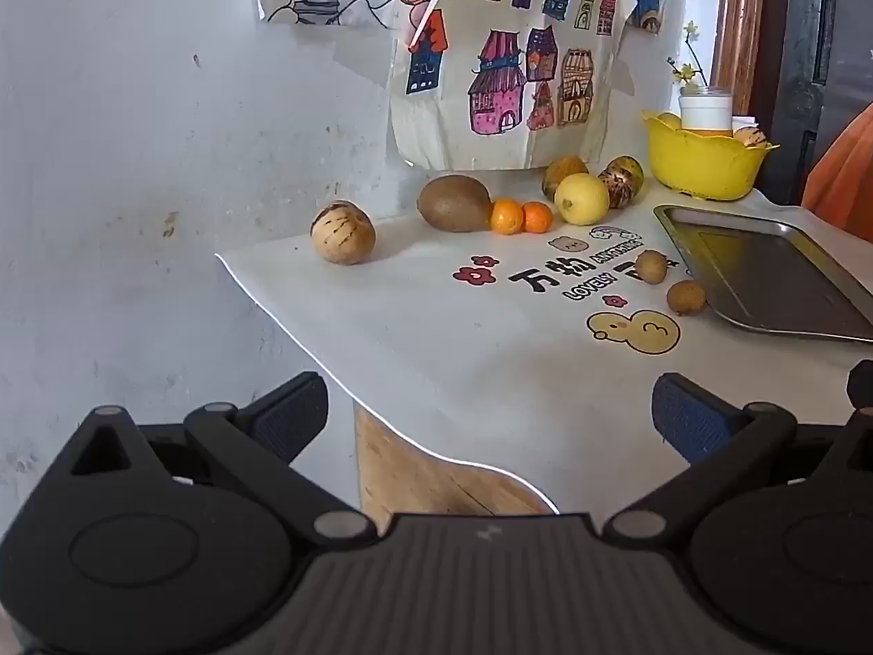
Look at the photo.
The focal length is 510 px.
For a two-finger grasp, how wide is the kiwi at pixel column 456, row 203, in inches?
Roughly 3 inches.
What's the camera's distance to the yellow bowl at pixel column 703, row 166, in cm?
Around 66 centimetres.
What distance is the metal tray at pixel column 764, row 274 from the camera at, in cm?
Maybe 46 centimetres.
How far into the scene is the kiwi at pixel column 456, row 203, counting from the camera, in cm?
Close to 45 centimetres.
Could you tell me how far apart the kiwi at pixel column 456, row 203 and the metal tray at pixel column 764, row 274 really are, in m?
Estimated: 0.31 metres.
